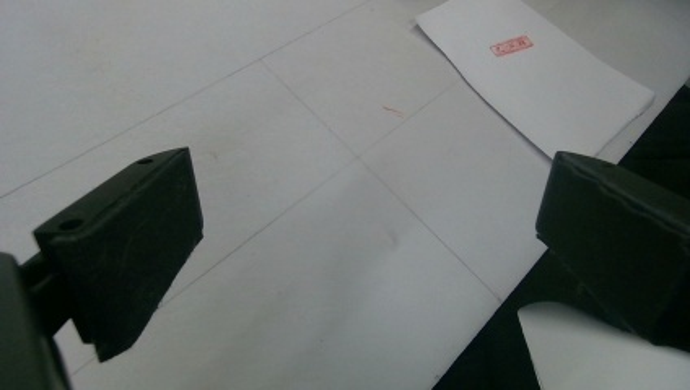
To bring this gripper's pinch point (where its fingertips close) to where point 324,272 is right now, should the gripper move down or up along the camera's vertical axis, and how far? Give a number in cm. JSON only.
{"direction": "down", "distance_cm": 4.2}

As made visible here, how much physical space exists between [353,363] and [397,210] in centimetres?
7.9

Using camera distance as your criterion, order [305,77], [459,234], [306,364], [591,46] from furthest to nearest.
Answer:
1. [591,46]
2. [305,77]
3. [459,234]
4. [306,364]

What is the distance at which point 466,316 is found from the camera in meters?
0.172

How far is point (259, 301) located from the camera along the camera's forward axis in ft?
0.535

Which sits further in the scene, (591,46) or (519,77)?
(591,46)

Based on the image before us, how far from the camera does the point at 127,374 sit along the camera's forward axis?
0.145 m

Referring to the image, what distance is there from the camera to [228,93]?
0.689 ft

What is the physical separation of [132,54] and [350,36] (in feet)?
0.453

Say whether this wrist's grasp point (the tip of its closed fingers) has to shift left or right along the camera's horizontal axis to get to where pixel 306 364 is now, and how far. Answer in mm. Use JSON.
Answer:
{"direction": "left", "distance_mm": 22}

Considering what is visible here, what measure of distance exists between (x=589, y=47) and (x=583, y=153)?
10.2cm

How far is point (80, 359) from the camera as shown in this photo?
14.2 centimetres

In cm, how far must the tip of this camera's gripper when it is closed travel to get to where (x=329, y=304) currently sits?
8.2

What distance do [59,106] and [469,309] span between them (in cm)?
24.3

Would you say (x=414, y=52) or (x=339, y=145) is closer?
(x=339, y=145)

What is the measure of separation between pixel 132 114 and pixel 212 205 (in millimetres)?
74

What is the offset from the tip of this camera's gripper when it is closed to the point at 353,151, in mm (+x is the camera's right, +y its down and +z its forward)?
(0, -20, 95)

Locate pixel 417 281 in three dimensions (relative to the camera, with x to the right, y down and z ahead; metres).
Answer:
(0.036, 0.043, 0.176)

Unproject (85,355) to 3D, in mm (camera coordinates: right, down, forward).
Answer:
(-105, 65, 142)

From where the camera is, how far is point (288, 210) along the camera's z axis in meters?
0.184

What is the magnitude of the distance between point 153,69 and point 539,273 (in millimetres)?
254

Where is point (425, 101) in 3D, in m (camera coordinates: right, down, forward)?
(0.051, -0.060, 0.225)

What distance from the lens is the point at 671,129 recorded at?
249 mm

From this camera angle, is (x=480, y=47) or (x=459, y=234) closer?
(x=459, y=234)

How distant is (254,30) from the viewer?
234 millimetres

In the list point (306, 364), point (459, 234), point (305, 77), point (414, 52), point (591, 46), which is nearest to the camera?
point (306, 364)

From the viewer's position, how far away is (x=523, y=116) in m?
0.228
